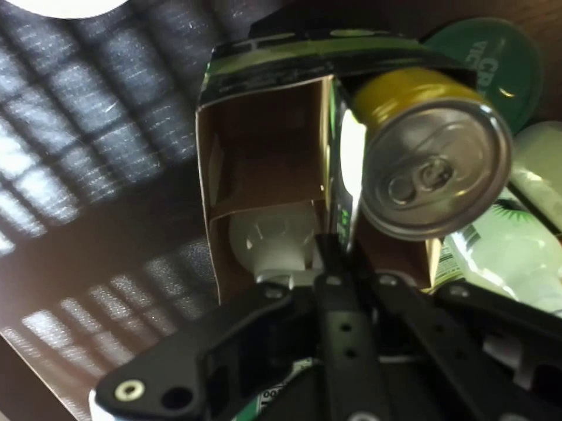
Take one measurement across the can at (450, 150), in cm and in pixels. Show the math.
Physical size ≈ 4.2 cm
Endpoints: (364, 158), (510, 146)
Size in pixels = √((510 − 364)² + (158 − 146)²) = 146 px
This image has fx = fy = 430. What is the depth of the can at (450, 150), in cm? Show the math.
Depth = focal length × physical size / size in pixels = 430 × 4.2 / 146 = 12.4 cm
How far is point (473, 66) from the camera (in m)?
0.261
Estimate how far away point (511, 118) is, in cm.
27.5
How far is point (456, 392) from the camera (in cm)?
7.8
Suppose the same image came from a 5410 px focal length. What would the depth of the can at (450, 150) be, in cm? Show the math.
Depth = focal length × physical size / size in pixels = 5410 × 4.2 / 146 = 155.6 cm
